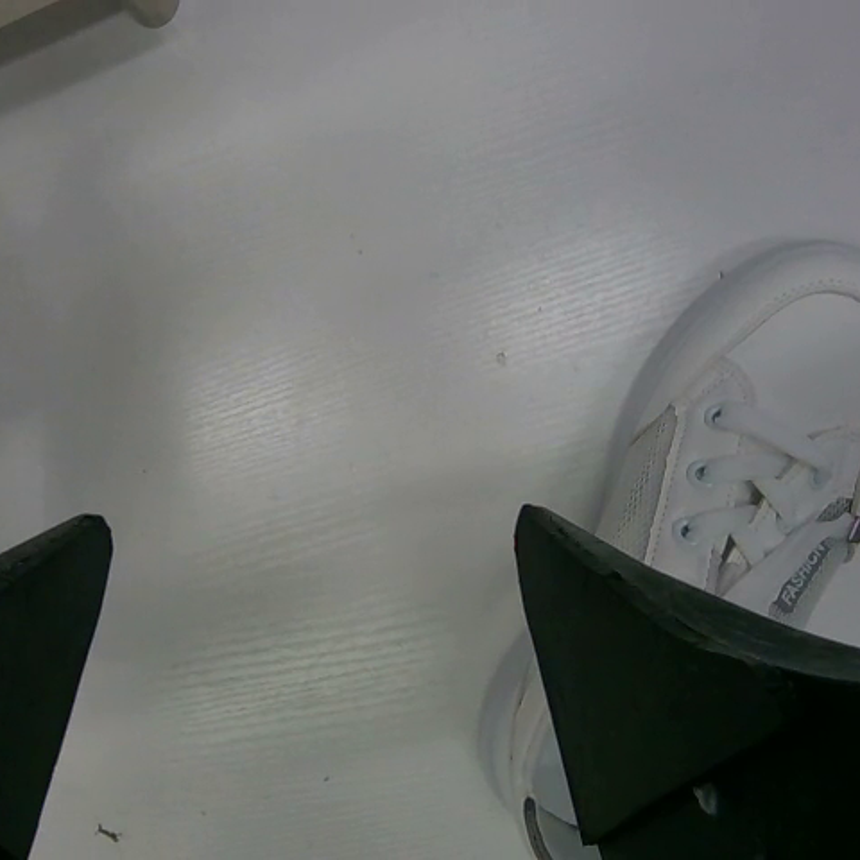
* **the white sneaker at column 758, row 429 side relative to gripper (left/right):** Right
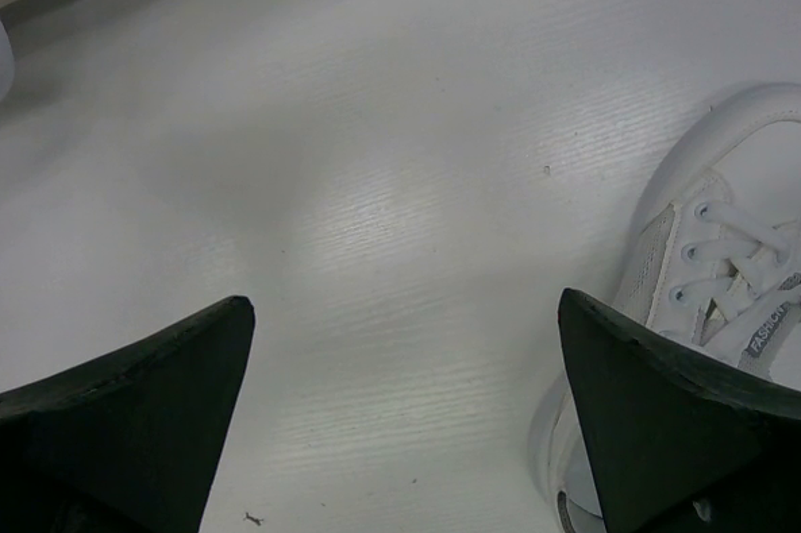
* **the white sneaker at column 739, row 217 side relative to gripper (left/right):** Right
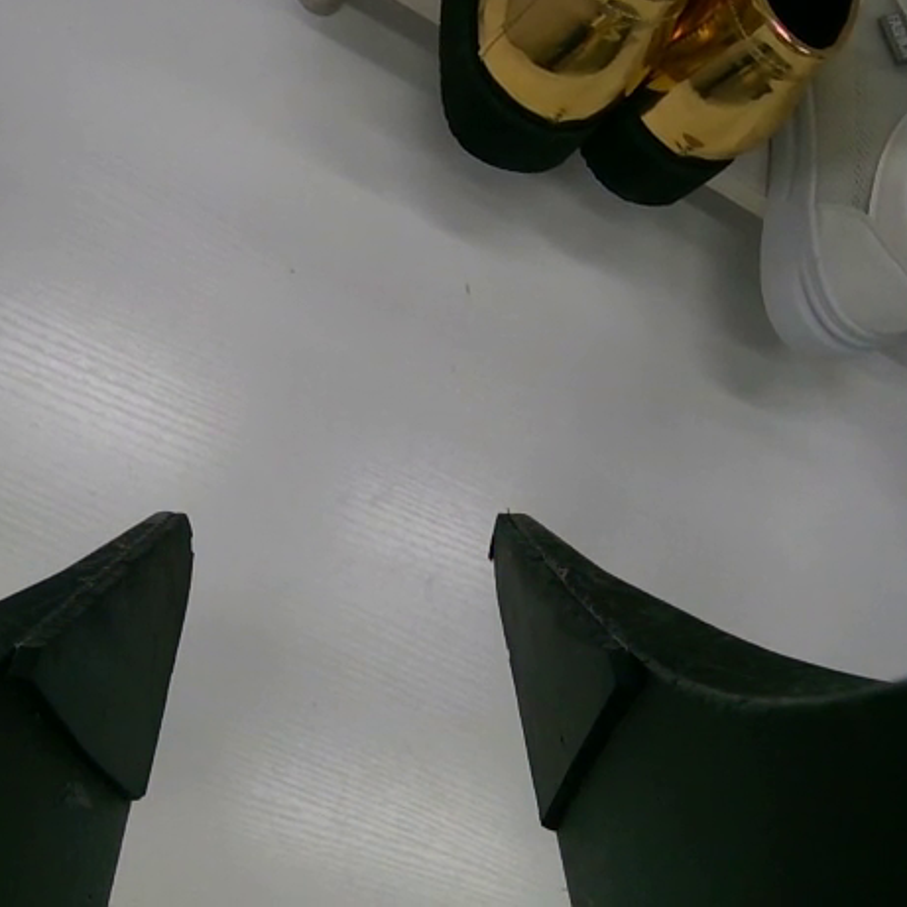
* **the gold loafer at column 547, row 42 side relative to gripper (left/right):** Right
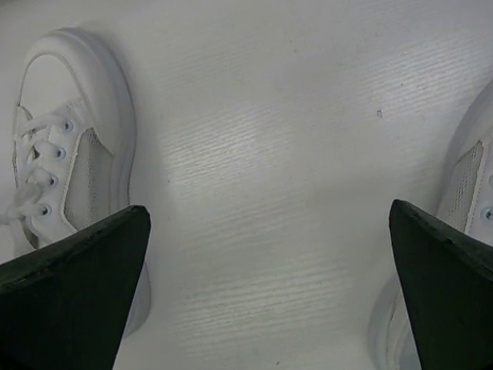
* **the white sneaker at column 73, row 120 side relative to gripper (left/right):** Left
